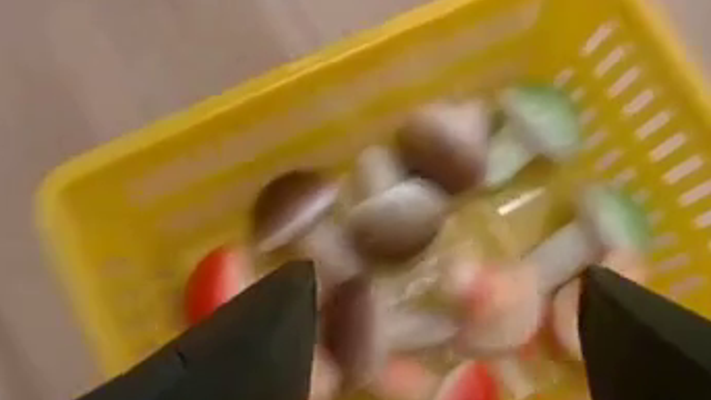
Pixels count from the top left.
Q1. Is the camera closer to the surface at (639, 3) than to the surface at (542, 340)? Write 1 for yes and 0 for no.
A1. 1

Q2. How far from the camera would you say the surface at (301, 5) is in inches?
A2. 8.9

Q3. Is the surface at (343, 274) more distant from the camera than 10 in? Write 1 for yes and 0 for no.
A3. 0

